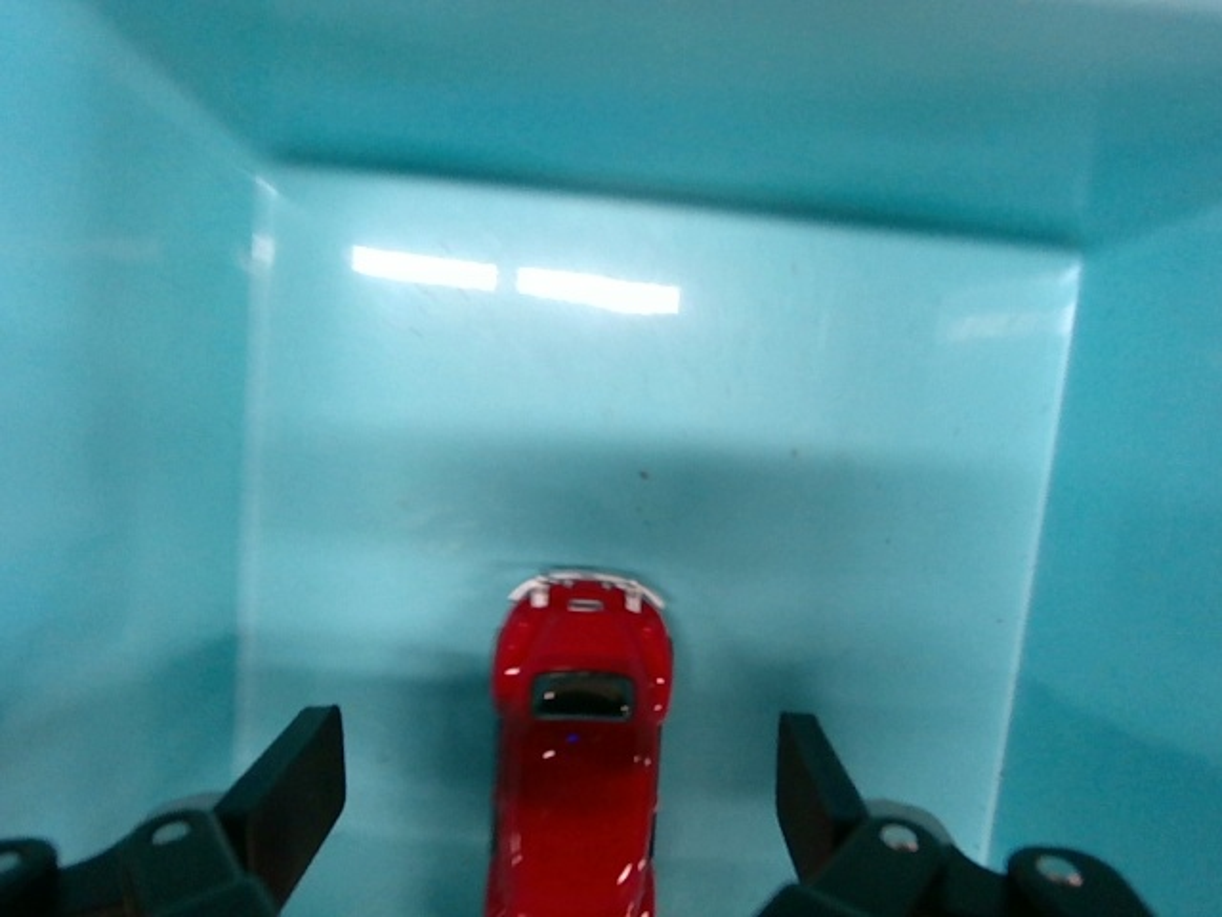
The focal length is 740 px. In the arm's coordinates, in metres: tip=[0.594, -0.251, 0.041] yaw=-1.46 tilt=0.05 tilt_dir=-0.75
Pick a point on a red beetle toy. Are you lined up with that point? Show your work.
Red beetle toy: pixel (577, 767)
Going straight down, the gripper lands at: (567, 719)
Gap right in the picture ≈ 0.002 m
Gap up in the picture ≈ -0.012 m
Picture right, in the arm's axes = (cos(yaw), sin(yaw)) = (cos(-1.46), sin(-1.46)) = (0.111, -0.994)
Picture up, in the arm's axes = (-sin(yaw), cos(yaw)) = (0.994, 0.111)
Move = gap right × picture right + gap up × picture up = 0.002 × (0.111, -0.994) + (-0.012) × (0.994, 0.111) = (-0.012, -0.003) m
Target = tip + move = (0.594, -0.251) + (-0.012, -0.003) = (0.582, -0.254) m
Length of the move = √((-0.012)² + (-0.003)²) = 0.012 m
Lined up (within 0.02 m)? 0.012 < 0.02, so yes
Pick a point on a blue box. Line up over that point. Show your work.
Blue box: pixel (115, 383)
Going straight down, the gripper lands at: (567, 719)
Gap right in the picture ≈ -0.088 m
Gap up in the picture ≈ 0.078 m
Picture right, in the arm's axes = (cos(yaw), sin(yaw)) = (cos(-1.46), sin(-1.46)) = (0.111, -0.994)
Picture up, in the arm's axes = (-sin(yaw), cos(yaw)) = (0.994, 0.111)
Move = gap right × picture right + gap up × picture up = -0.088 × (0.111, -0.994) + 0.078 × (0.994, 0.111) = (0.068, 0.096) m
Target = tip + move = (0.594, -0.251) + (0.068, 0.096) = (0.662, -0.155) m
Length of the move = √(0.068² + 0.096²) = 0.118 m
Lined up already (within 0.02 m)? 0.118 ≥ 0.02, so no
